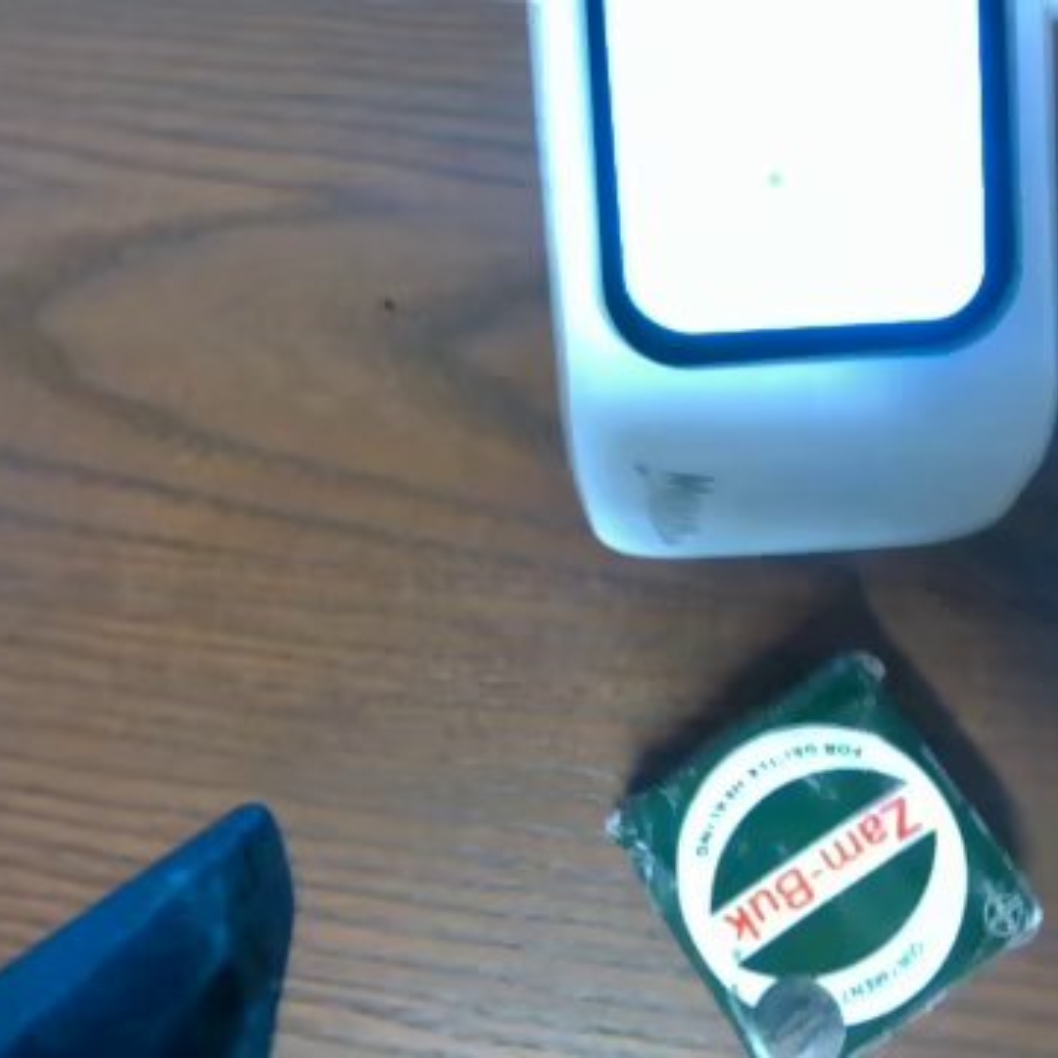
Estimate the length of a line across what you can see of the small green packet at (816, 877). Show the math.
Real size ≈ 6.1 cm
Edges: (693, 961), (954, 786)
Size in pixels = sqrt((954 - 693)^2 + (961 - 786)^2) = 314 px
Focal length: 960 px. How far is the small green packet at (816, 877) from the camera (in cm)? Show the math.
Distance from the camera = focal length * real size / size in pixels = 960 * 6.1 / 314 = 18.6 cm
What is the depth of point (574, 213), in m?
0.157
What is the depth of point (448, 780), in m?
0.215
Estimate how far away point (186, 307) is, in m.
0.244
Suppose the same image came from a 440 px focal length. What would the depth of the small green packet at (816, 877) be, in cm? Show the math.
Distance from the camera = focal length * real size / size in pixels = 440 * 6.1 / 314 = 8.5 cm
